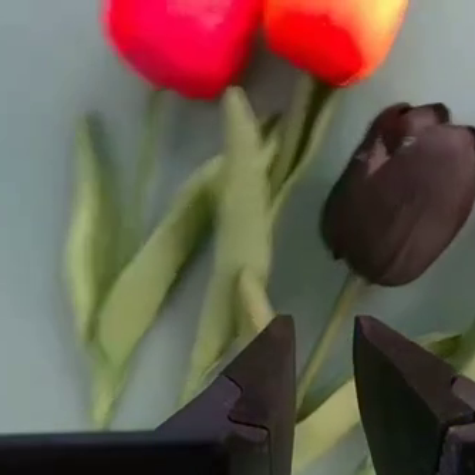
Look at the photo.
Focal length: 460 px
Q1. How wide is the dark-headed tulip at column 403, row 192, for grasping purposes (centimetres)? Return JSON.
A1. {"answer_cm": 3.2}

